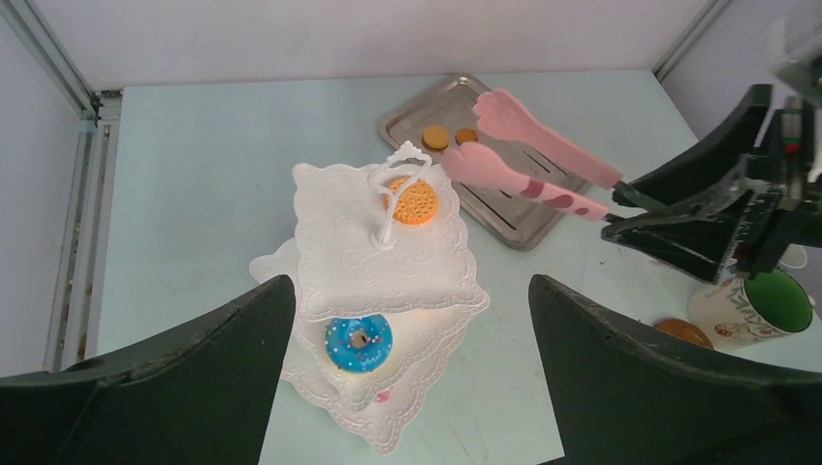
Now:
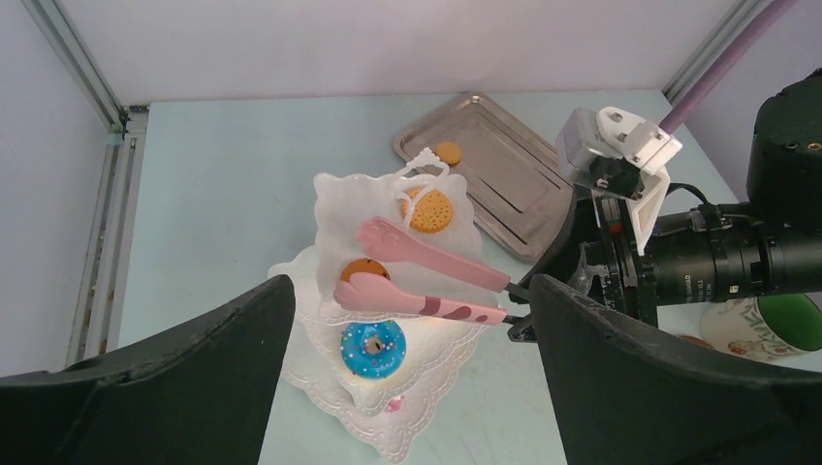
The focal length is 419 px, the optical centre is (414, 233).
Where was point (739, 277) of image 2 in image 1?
moved
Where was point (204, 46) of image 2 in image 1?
[177, 26]
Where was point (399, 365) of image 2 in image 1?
[386, 358]
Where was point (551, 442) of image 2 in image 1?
[539, 427]
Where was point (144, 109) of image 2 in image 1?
[117, 95]
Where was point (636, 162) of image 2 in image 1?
moved
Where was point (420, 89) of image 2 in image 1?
[406, 71]
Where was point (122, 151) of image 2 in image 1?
[96, 139]
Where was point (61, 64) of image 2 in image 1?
[22, 46]
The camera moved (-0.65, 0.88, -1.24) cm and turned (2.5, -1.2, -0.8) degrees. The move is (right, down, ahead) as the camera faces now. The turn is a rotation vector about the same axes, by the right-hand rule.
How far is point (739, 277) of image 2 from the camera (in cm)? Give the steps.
Match in image 1: it moved, so can't triangulate
Estimated depth ≈ 23.3 cm
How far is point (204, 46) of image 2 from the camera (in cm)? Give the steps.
Match in image 1: (177, 26)
Lens distortion: small
With the camera's turn undone = (177, 26) rotated by (-2.5, 1.2, 0.8) degrees = (196, 47)
Shift in x = 196 − 204 = -8 px, too small to triangulate
Estimated depth ≈ 67.7 cm
